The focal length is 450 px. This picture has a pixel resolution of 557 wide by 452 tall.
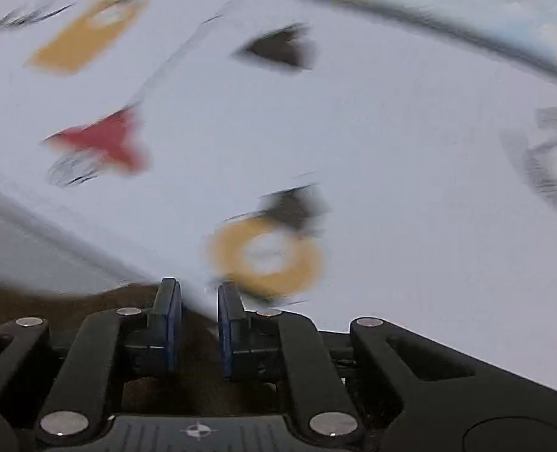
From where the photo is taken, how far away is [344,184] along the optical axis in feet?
0.947

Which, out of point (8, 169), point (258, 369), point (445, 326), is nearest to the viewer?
point (258, 369)

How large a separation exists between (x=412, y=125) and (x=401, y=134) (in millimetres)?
14

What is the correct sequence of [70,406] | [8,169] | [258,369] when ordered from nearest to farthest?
[70,406]
[258,369]
[8,169]

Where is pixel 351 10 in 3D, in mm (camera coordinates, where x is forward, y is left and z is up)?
(402, -77, 204)

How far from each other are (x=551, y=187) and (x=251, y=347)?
298 mm

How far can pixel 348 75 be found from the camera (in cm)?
34.9

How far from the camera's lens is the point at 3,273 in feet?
0.774

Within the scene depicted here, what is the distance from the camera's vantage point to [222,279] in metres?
0.248

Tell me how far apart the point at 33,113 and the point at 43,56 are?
77 millimetres

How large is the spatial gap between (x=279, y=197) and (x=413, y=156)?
0.334 feet

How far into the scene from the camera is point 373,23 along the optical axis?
1.290ft

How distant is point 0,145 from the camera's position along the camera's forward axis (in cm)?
28.9

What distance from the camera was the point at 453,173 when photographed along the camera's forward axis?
300 millimetres

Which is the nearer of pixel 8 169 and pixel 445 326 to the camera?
pixel 445 326

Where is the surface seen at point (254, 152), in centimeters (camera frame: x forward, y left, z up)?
(29.9, 1.6, 4.8)

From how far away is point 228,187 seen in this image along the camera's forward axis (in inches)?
11.08

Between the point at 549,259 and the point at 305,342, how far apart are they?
24.9 centimetres

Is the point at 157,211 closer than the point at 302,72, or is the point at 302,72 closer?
the point at 157,211

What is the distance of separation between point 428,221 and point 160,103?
0.205 metres

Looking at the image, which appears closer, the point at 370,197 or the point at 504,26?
the point at 370,197

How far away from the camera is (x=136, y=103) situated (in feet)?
1.041

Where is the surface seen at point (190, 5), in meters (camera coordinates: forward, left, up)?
(0.395, 0.079, 0.211)
